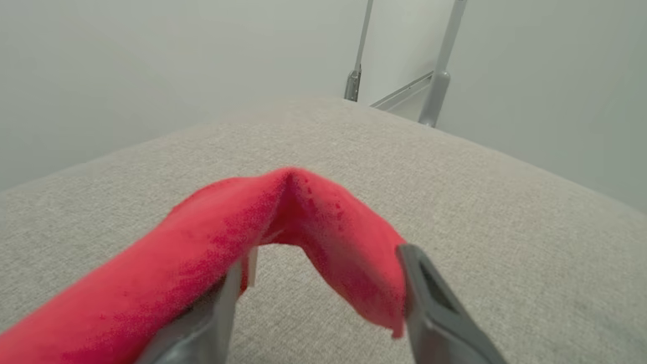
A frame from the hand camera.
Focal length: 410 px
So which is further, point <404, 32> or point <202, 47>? Point <404, 32>
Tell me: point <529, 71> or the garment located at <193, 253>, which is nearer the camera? The garment located at <193, 253>
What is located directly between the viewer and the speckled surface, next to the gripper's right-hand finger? A piece of red fabric is next to the gripper's right-hand finger.
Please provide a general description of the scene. A gripper with dark grey fingers holds a piece of bright red fabric in the foreground. Behind it is a broad, speckled grey-beige surface. Plain pale walls or panels and two slender grey posts are visible in the background.
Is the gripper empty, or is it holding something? The gripper is holding something between its fingers.
